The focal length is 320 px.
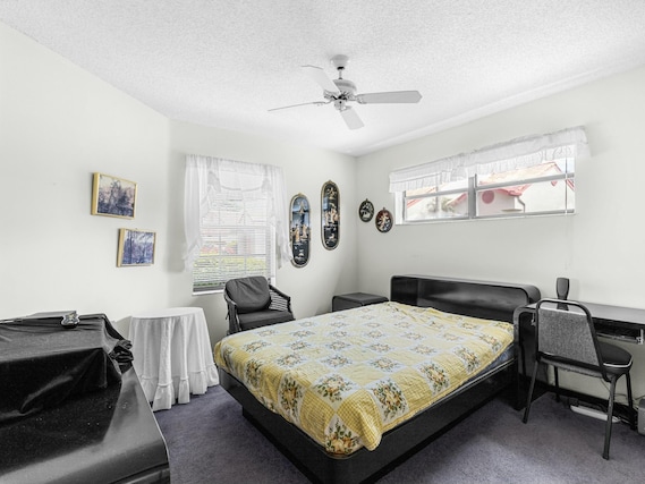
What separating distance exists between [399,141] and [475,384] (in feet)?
10.8

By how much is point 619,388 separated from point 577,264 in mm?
1061

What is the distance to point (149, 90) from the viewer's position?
122 inches

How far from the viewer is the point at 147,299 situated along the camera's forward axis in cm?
348

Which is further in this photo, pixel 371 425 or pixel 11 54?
pixel 11 54

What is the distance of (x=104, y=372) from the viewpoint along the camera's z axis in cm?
109

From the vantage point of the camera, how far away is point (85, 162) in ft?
9.23

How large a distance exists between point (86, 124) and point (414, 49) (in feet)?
9.00

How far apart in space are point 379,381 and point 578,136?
2786 mm

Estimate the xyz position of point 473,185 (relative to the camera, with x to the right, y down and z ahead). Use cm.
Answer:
(183, -68, 383)

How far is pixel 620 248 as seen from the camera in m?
2.65

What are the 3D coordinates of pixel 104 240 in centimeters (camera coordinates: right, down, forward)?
(-197, -1, 302)

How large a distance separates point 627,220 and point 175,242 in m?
4.40

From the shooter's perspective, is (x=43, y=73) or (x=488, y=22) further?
(x=43, y=73)

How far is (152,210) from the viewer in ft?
11.6

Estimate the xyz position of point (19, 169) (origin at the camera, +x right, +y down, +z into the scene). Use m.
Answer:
(-2.12, -0.51, 2.36)

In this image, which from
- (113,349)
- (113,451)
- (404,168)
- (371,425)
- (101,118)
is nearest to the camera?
(113,451)

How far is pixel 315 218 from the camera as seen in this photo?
489 centimetres

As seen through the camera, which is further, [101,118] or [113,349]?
[101,118]

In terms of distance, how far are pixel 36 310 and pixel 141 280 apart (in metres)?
0.98

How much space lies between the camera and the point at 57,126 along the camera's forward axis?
2.60m

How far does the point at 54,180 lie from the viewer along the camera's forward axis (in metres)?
2.59

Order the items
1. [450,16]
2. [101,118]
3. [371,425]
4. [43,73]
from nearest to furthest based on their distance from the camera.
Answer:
[371,425], [450,16], [43,73], [101,118]
